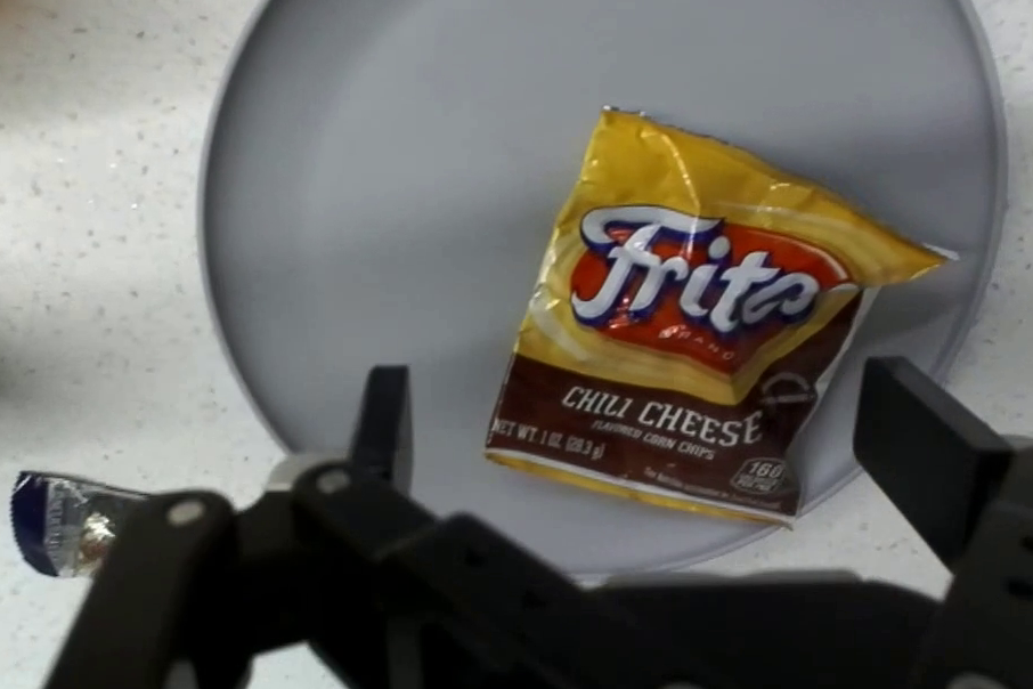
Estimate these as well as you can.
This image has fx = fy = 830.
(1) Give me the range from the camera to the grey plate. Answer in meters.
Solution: ~0.280 m.
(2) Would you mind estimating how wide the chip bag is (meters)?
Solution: ~0.111 m.
